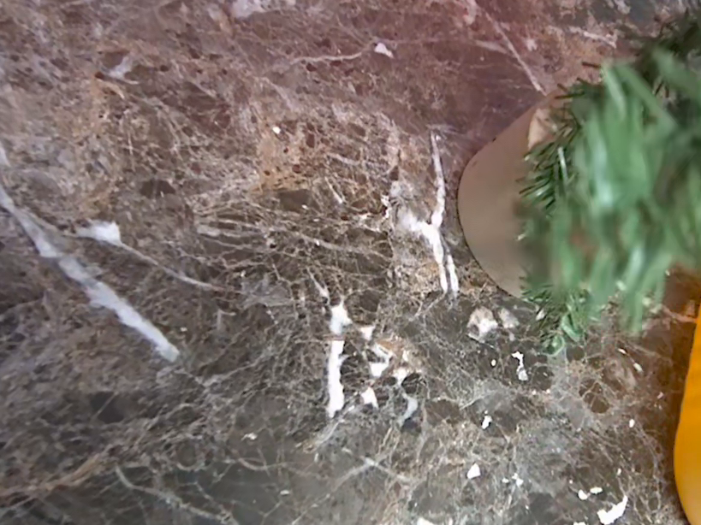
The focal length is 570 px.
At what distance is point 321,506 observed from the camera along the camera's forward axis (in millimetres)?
190

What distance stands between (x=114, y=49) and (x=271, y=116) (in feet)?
0.18

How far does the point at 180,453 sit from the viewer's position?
0.18 m

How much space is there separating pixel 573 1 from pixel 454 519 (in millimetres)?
303

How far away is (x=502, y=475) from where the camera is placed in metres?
0.22

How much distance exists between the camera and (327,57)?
25.4cm

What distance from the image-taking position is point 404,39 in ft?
0.91

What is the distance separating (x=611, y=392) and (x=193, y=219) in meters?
0.20

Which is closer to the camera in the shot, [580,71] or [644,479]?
[644,479]

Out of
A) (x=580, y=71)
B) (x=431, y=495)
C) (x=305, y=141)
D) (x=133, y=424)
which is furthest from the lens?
(x=580, y=71)

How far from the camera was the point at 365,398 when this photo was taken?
210mm

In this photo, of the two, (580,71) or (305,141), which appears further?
(580,71)

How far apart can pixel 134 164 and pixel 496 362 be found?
0.15m

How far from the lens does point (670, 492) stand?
0.850 ft

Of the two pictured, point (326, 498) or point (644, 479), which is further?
point (644, 479)

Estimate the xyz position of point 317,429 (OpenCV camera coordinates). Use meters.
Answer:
(-0.011, 0.055, 0.199)

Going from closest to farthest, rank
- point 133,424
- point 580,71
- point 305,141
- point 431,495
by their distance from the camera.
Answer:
point 133,424
point 431,495
point 305,141
point 580,71

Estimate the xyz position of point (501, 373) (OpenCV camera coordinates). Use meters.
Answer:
(0.066, 0.045, 0.239)

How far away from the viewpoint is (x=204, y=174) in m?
0.21

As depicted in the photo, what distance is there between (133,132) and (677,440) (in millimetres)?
271

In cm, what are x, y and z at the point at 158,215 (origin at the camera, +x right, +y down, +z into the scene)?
(-6.1, -1.3, 20.2)

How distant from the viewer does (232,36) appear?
0.24m

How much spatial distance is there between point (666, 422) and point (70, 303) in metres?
0.27
